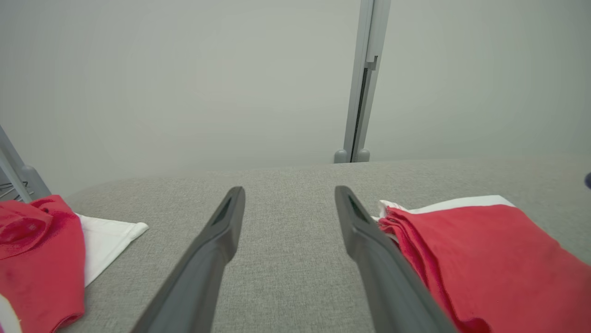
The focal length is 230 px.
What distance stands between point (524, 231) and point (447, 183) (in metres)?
0.143

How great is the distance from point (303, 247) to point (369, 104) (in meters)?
0.548

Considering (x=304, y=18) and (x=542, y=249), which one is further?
(x=304, y=18)

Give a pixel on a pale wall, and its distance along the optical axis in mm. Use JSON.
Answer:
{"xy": [184, 69], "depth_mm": 555}

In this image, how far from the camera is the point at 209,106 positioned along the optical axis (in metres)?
0.608

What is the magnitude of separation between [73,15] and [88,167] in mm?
408

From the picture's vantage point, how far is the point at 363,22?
537 mm

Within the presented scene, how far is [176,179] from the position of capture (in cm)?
35.6

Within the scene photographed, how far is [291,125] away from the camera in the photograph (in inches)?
25.90

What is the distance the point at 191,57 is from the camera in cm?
54.3

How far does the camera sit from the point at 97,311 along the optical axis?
17.1 cm

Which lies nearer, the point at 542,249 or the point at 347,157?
the point at 542,249

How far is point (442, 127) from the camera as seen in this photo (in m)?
0.698

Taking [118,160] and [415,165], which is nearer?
[415,165]

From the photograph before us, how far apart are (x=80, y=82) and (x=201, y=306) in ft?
2.482

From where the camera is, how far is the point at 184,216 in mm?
266

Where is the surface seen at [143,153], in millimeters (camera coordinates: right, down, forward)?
(-450, -70, 664)

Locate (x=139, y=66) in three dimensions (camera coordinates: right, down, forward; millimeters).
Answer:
(-382, -273, 540)
